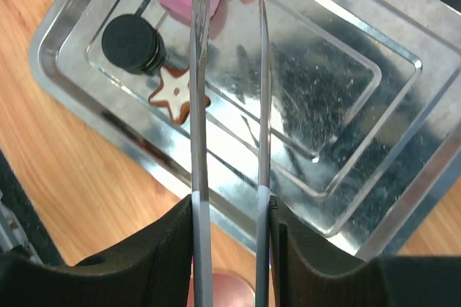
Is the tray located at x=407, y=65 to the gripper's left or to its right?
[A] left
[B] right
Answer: B
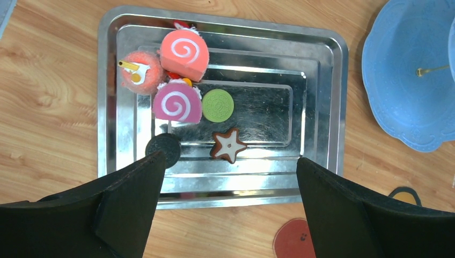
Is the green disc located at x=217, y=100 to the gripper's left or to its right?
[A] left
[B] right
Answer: A
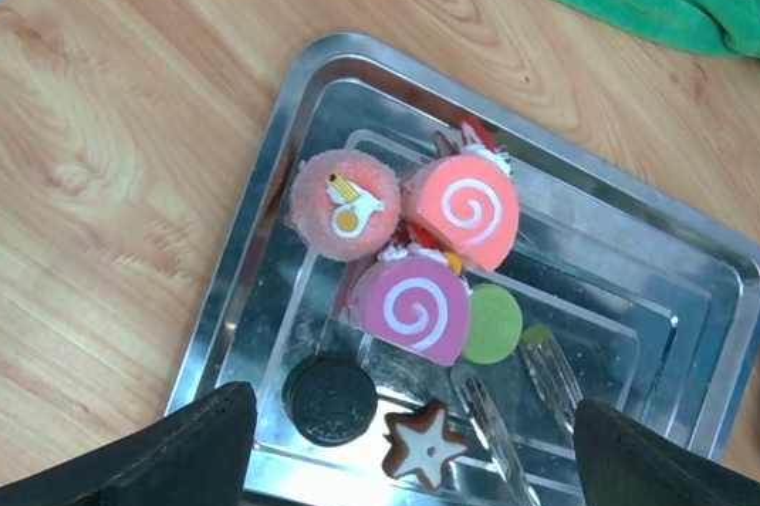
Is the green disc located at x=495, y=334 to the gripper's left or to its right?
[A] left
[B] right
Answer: B
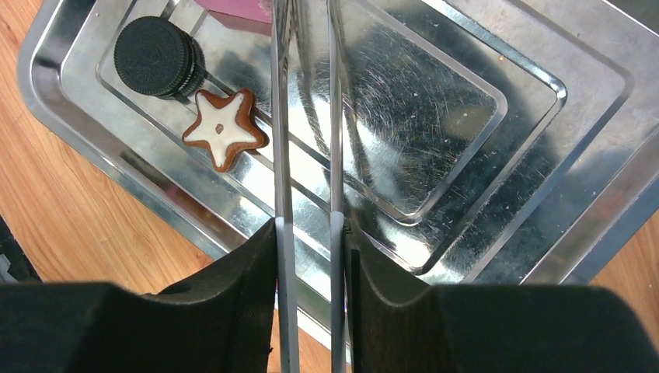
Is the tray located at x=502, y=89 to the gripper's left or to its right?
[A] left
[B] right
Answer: B
